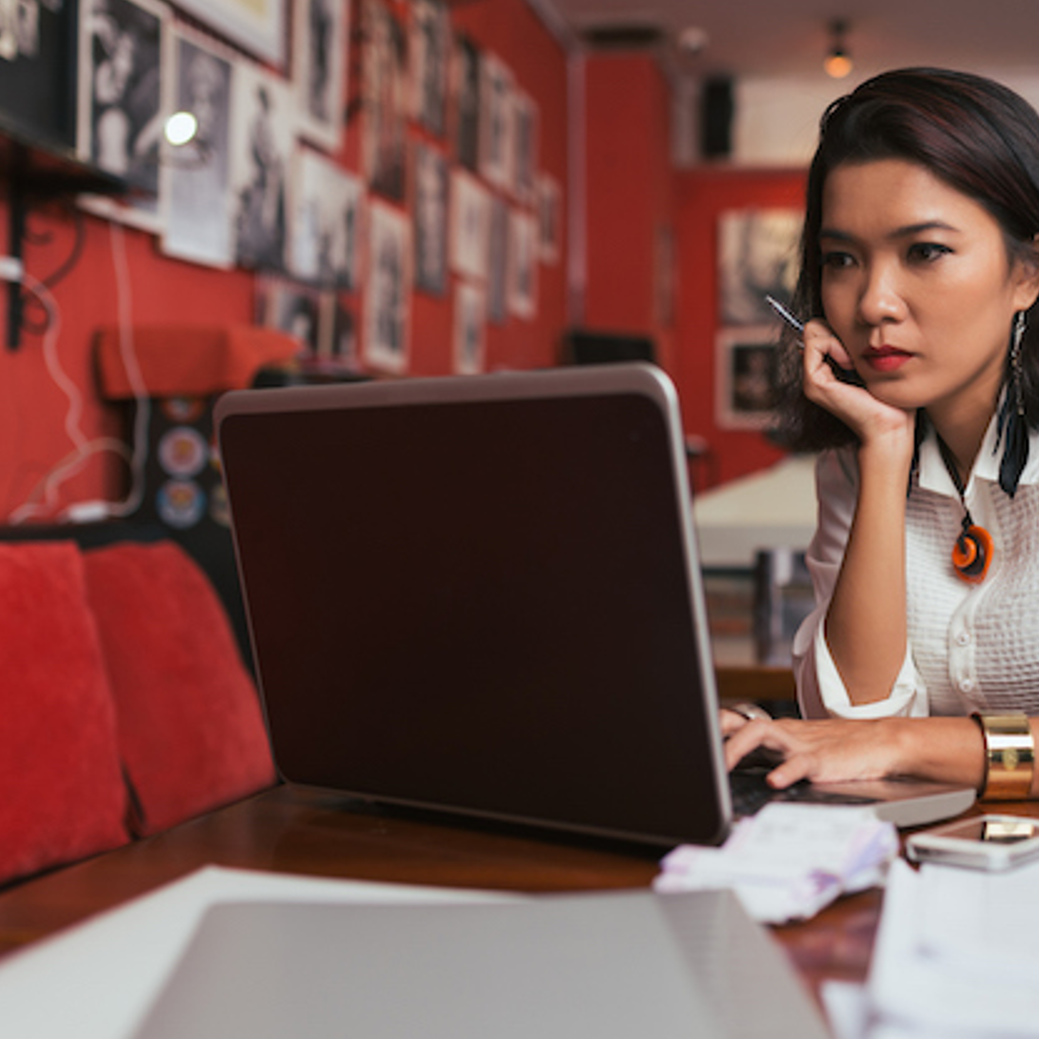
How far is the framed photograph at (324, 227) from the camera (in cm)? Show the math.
Endpoints: (327, 159), (319, 286)
Real size ≈ 33.8 cm
Size in pixels = √((327 - 319)² + (286 - 159)²) = 127 px
Focal length ≈ 1340 px
Distance = focal length × real size / size in pixels = 1340 × 33.8 / 127 = 356.6 cm
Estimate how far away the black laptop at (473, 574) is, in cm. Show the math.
Endpoints: (243, 597), (702, 597)
Real size ≈ 24.4 cm
Size in pixels = 702 - 243 = 459 px
Distance = focal length × real size / size in pixels = 1340 × 24.4 / 459 = 71.2 cm
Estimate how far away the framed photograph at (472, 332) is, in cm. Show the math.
Endpoints: (472, 281), (469, 374)
Real size ≈ 34.1 cm
Size in pixels = √((472 - 469)² + (374 - 281)²) = 93 px
Distance = focal length × real size / size in pixels = 1340 × 34.1 / 93 = 491.3 cm
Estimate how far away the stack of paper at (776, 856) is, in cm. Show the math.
Endpoints: (663, 859), (893, 859)
Real size ≈ 11.1 cm
Size in pixels = 893 - 663 = 230 px
Distance = focal length × real size / size in pixels = 1340 × 11.1 / 230 = 64.7 cm
